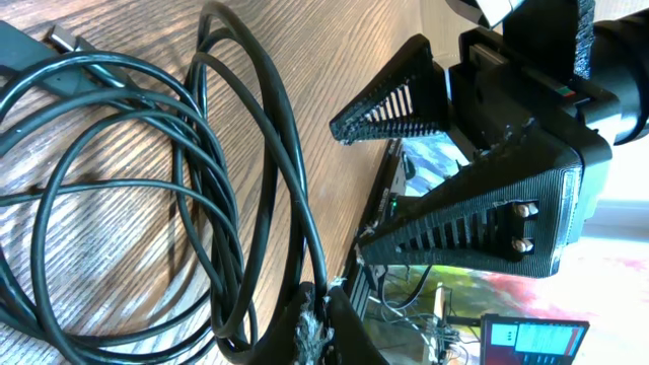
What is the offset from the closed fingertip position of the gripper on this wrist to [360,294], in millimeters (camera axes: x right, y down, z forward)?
(42, 97, 291)

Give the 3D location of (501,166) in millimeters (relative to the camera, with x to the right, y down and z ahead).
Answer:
(61, -6, 113)

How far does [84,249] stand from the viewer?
5.24 inches

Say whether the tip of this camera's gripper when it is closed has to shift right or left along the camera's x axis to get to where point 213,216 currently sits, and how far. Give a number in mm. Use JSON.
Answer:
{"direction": "left", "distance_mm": 60}

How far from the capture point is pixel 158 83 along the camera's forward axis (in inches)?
6.34

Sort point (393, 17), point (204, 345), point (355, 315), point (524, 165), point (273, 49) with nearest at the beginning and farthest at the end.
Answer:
1. point (355, 315)
2. point (524, 165)
3. point (204, 345)
4. point (273, 49)
5. point (393, 17)

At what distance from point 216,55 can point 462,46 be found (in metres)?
0.14

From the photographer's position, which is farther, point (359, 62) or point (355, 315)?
point (359, 62)

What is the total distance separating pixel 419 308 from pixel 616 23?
1.52 m

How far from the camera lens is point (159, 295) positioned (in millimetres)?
166

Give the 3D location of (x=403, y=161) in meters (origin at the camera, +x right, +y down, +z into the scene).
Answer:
(0.127, -0.036, 0.539)

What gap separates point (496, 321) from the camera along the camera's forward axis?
54.30 inches

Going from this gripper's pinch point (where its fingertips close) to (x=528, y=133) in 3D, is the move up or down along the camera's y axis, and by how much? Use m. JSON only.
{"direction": "up", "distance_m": 0.051}

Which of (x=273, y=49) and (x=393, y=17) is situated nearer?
(x=273, y=49)

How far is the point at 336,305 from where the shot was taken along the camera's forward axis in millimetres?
76

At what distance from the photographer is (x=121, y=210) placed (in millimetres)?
146

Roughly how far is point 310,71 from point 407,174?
1.031 ft

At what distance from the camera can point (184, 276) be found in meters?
0.18

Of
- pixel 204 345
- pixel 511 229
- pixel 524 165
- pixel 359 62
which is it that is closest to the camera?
pixel 524 165

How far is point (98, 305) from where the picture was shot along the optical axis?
5.47 inches

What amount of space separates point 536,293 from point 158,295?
5.586 ft

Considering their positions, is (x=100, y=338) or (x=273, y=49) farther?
(x=273, y=49)

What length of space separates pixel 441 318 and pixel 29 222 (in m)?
1.66

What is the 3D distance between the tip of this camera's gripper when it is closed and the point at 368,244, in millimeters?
47

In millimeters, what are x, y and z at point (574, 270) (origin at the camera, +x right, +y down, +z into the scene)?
(1045, 363, 1367)

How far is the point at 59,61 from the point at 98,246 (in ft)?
0.24

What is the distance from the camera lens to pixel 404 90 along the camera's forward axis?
21.2cm
